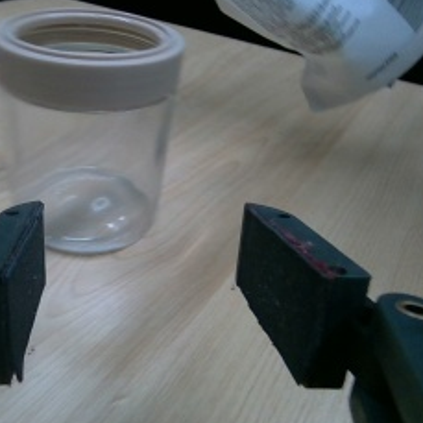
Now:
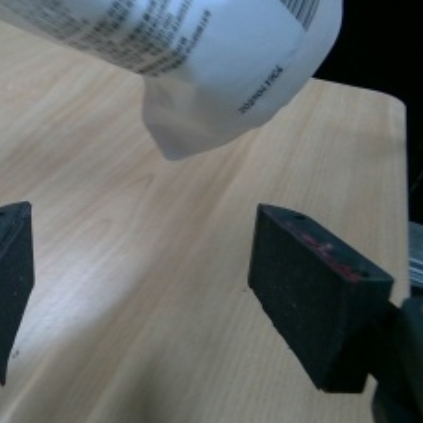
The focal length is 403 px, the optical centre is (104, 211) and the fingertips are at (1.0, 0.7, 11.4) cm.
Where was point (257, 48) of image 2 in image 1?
[383, 42]
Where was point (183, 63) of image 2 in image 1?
[340, 48]
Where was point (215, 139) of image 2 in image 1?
[345, 97]
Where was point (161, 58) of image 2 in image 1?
[328, 44]
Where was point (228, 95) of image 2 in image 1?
[361, 68]
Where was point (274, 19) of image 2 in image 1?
[396, 26]
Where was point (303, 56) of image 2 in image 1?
[412, 48]
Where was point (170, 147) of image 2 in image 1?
[315, 103]
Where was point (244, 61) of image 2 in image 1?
[375, 49]
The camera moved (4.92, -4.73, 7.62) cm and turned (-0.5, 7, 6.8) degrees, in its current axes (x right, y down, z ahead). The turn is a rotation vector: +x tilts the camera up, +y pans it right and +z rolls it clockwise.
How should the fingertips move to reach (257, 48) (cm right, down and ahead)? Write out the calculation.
Match in image 1: (383, 42)
Lens distortion: small
Corrected for the turn = (383, 42) rotated by (0.5, -7, -6.8) degrees = (296, 23)
Parallax in x = 296 - 257 = 39 px
Pixels from centre = 296 - 104 = 192 px
Depth = (focal length · move right - pixels from centre · move ahead) / parallax = (403 · 4.92 - 192 · 7.62) / 39 = (1982.76 - 1463.04) / 39 = 519.72 / 39 = 13.3 cm
Right of the camera = (x - centre x) · depth / focal length = (257 - 104) · 13.3 / 403 = 5.0 cm
Down from the camera = (y - centre y) · depth / focal length = (48 - 211) · 13.3 / 403 = -5.4 cm
Offset = (right, down, depth) - fingertips = (5.0, -5.4, 13.3) - (1.0, 0.7, 11.4) = (4.0, -6.1, 1.9) cm
Between the fingers? no
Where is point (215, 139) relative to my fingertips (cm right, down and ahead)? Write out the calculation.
Match in image 1: (345, 97)
Lens distortion: small
Corrected for the turn = (345, 97) rotated by (0.5, -7, -6.8) degrees = (269, 77)
Parallax in y = 77 - 139 = -62 px
Pixels from centre = 77 - 211 = -134 px
Depth = (focal length · move down - pixels from centre · move ahead) / parallax = (403 · (-4.73) - (-134) · 7.62) / (-62) = (-1906.19 - (-1021.08)) / (-62) = -885.11 / (-62) = 14.3 cm
Right of the camera = (x - centre x) · depth / focal length = (215 - 104) · 14.3 / 403 = 3.9 cm
Down from the camera = (y - centre y) · depth / focal length = (139 - 211) · 14.3 / 403 = -2.6 cm
Offset = (right, down, depth) - fingertips = (3.9, -2.6, 14.3) - (1.0, 0.7, 11.4) = (2.9, -3.3, 2.9) cm
Between the fingers? no
